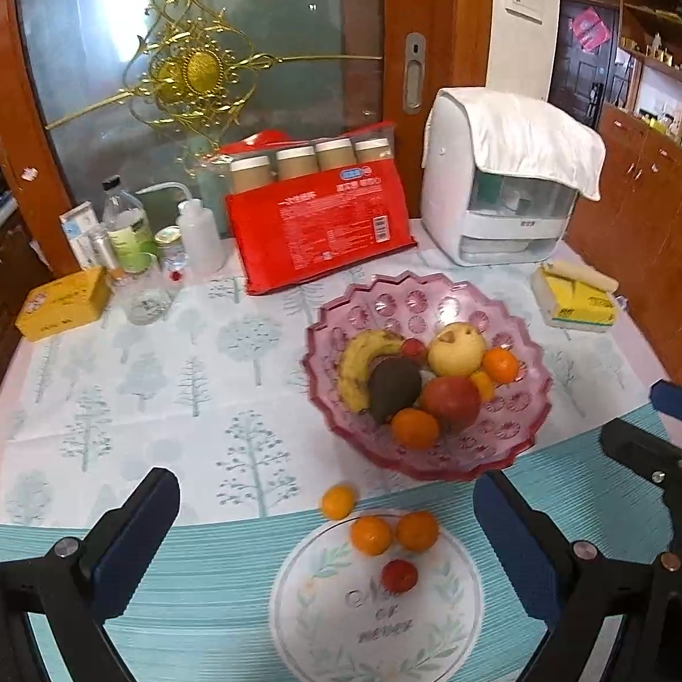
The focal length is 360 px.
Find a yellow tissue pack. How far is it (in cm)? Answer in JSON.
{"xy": [574, 302], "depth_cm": 44.2}
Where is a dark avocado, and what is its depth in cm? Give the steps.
Location: (394, 384)
Opposite edges: (367, 391), (422, 388)
Size in pixels = √((422 - 367)² + (391 - 388)²) = 55 px
Physical size ≈ 6.0 cm
Depth = focal length × physical size / size in pixels = 360 × 6.0 / 55 = 39.3 cm
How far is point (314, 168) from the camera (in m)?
0.45
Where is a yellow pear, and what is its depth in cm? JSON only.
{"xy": [458, 350], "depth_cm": 37.7}
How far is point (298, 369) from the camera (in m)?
0.45
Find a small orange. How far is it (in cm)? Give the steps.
Location: (338, 499)
Opposite edges: (324, 516), (352, 487)
Size in pixels = √((352 - 324)² + (516 - 487)²) = 40 px
Physical size ≈ 3.8 cm
Depth = focal length × physical size / size in pixels = 360 × 3.8 / 40 = 34.2 cm
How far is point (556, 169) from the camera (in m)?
0.38
